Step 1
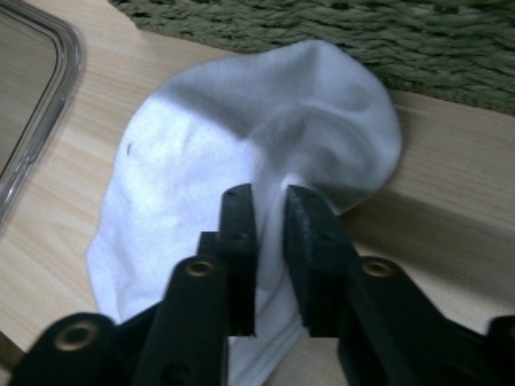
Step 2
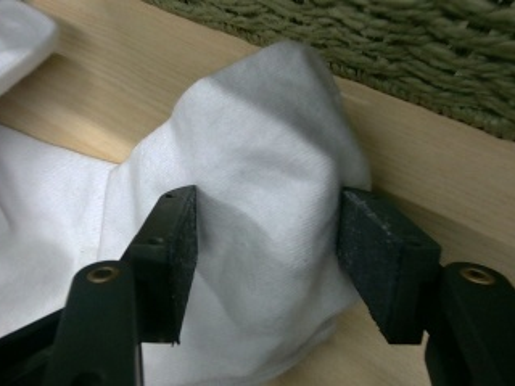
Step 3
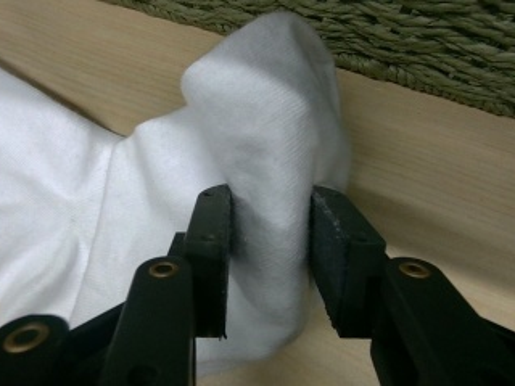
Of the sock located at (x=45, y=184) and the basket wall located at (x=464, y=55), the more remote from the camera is the sock.
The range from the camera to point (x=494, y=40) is 10 centimetres.
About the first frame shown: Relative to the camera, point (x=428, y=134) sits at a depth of 13 centimetres.
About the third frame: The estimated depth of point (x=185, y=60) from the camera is 15 centimetres.
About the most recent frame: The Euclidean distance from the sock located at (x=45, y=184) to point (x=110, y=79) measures 5 centimetres.
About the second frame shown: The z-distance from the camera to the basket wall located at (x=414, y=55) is 11 centimetres.
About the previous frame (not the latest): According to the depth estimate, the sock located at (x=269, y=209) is 9 centimetres from the camera.
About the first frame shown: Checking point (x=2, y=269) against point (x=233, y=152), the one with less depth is point (x=233, y=152).
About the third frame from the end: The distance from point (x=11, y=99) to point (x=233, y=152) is 18 centimetres.
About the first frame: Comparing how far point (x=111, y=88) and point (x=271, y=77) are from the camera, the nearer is point (x=271, y=77).
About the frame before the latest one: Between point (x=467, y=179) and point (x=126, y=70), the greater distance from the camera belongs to point (x=126, y=70).
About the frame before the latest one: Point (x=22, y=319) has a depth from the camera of 13 centimetres.
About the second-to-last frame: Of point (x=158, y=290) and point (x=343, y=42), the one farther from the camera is point (x=343, y=42).
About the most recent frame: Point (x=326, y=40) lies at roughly 12 centimetres from the camera.
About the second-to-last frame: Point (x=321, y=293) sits 10 centimetres from the camera.
